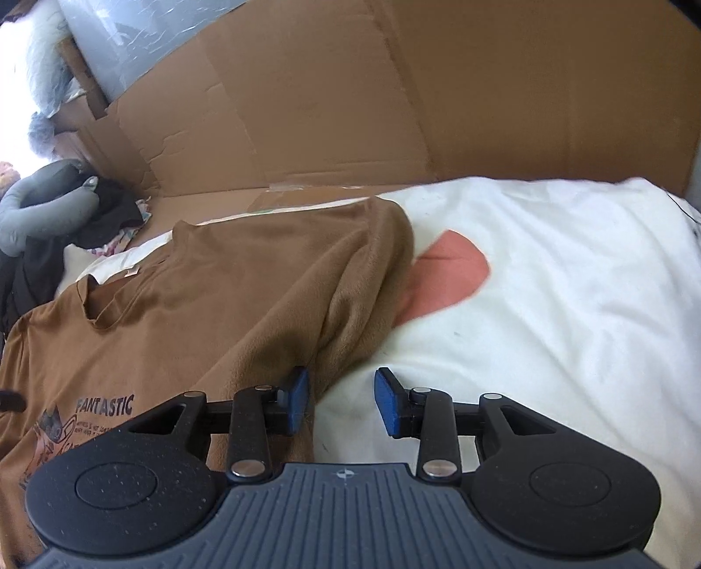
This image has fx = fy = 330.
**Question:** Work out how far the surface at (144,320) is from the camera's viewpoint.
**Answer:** 240mm

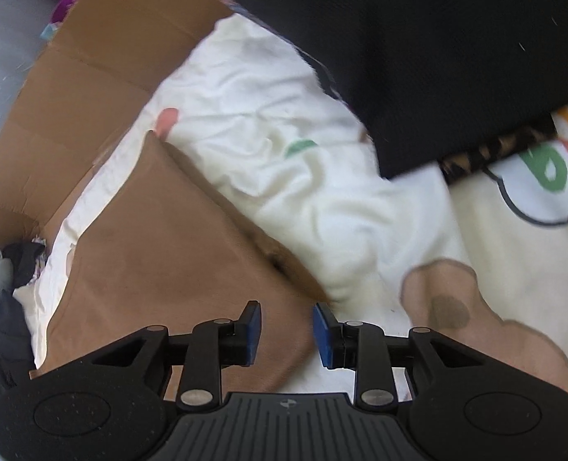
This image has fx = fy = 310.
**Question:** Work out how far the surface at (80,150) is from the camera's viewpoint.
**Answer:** 495mm

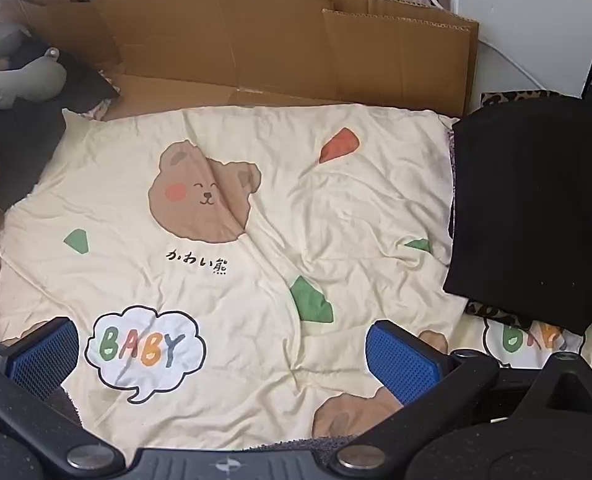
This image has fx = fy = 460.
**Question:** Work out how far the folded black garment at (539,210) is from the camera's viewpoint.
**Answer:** 550mm

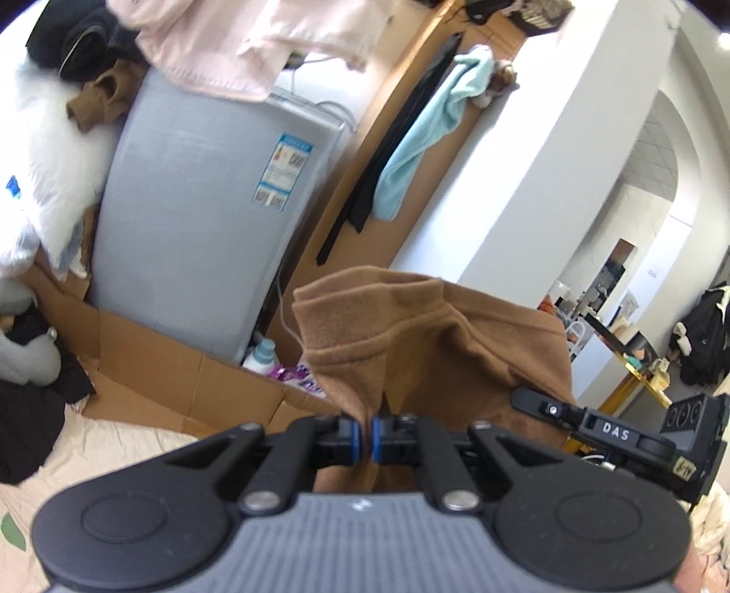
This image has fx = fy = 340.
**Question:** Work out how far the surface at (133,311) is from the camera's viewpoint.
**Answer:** 631mm

